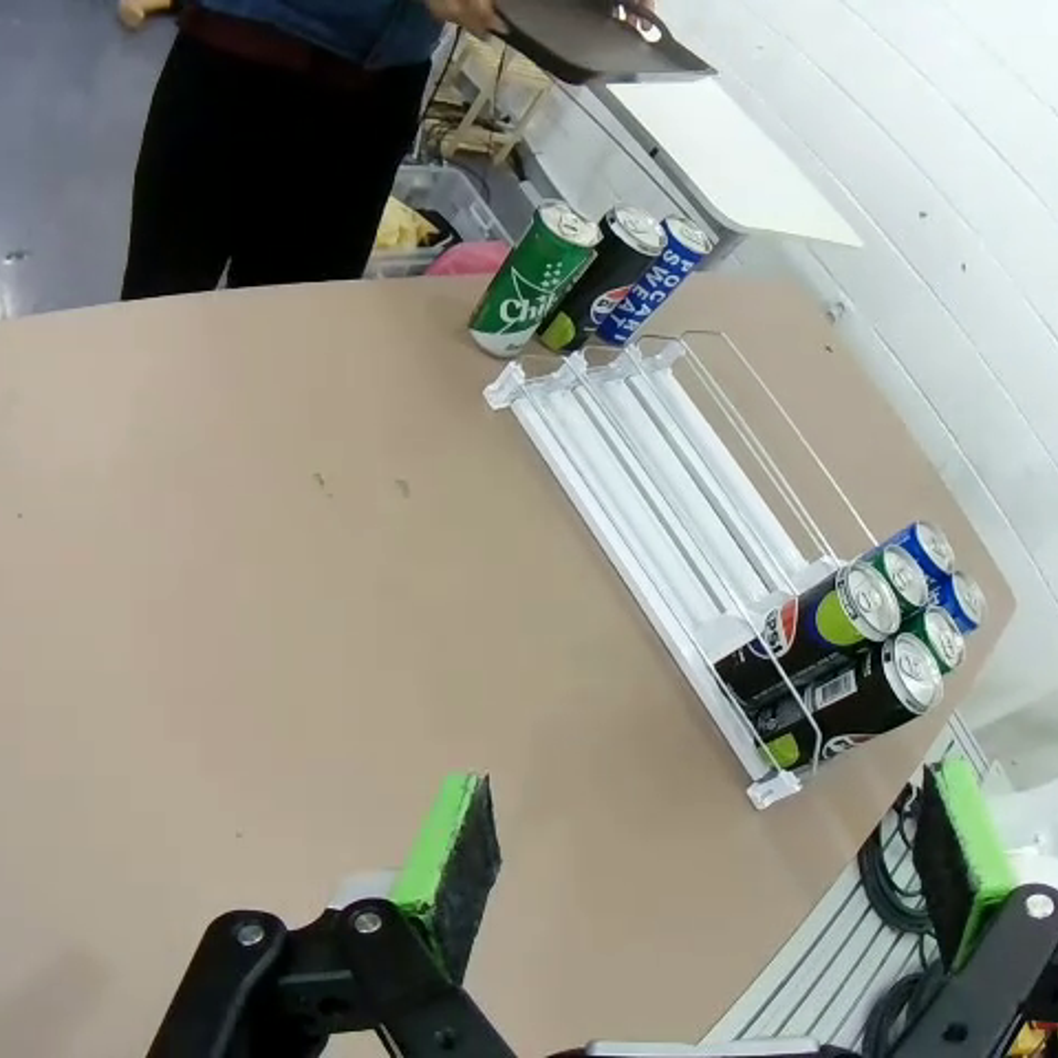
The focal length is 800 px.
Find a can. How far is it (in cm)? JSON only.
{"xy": [552, 254], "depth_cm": 55.1}
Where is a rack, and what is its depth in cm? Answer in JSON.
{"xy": [679, 490], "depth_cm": 67.2}
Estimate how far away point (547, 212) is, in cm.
54.5
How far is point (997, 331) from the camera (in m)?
1.770
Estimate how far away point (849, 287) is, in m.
1.999
